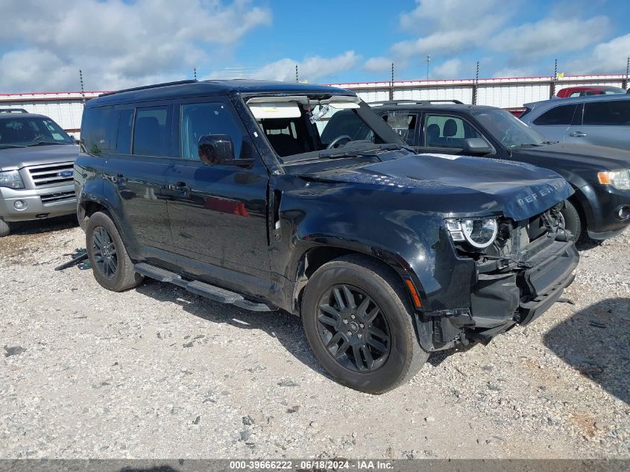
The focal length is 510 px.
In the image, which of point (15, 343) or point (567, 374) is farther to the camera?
point (15, 343)

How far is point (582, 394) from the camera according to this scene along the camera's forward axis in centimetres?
323

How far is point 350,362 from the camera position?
3.41 meters

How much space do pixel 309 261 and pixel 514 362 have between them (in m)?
1.68

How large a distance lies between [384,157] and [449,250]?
5.03 ft

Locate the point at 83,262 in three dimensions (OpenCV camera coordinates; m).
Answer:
(-3.03, 0.34, 6.60)

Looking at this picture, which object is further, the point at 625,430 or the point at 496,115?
the point at 496,115

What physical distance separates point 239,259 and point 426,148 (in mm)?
3630

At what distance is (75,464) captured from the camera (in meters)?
2.80

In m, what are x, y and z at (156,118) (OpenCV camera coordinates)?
(-1.45, -1.07, 4.60)

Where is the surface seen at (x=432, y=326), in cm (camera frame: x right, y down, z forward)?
(70, 54, 299)

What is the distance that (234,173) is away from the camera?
12.5ft

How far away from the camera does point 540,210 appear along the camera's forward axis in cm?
323

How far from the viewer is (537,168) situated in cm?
391

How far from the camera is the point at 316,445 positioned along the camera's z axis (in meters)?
2.90

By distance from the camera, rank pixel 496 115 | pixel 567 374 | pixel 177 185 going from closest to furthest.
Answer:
pixel 567 374
pixel 177 185
pixel 496 115

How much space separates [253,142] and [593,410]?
9.35ft

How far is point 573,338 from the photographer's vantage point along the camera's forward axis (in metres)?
3.97

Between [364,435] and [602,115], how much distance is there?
314 inches

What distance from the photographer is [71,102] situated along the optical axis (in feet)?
61.2

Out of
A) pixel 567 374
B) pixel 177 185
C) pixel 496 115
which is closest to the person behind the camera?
pixel 567 374

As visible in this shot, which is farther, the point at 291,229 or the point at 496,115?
the point at 496,115

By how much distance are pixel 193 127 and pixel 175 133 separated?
0.76ft
